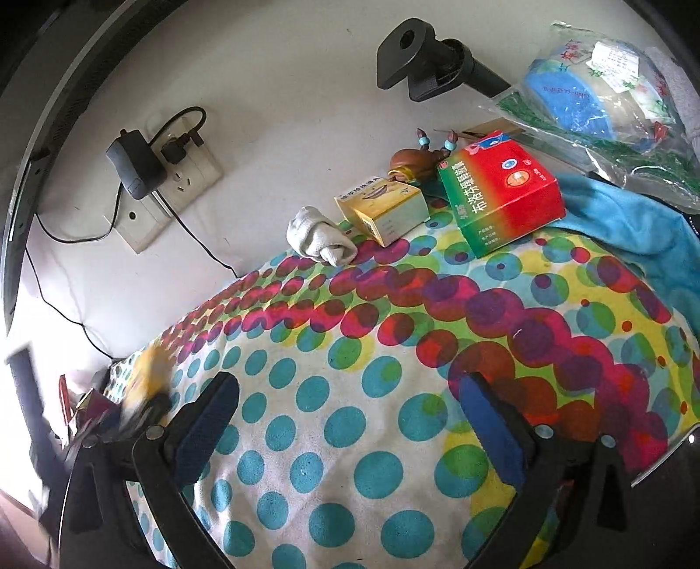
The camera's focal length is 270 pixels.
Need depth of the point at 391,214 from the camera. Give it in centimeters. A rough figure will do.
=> 20 cm
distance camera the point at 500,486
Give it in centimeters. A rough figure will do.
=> 8 cm
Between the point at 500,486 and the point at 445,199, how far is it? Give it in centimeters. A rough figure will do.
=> 22 cm
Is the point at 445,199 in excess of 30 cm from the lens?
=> No
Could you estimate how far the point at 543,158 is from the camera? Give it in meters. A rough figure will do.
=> 0.15 m
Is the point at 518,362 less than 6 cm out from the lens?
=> No
